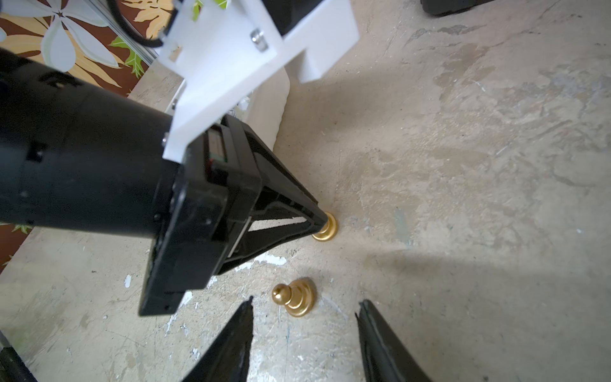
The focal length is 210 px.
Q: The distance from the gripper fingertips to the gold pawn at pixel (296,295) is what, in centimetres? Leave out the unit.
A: 7.2
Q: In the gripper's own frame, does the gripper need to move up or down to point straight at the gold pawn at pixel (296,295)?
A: down
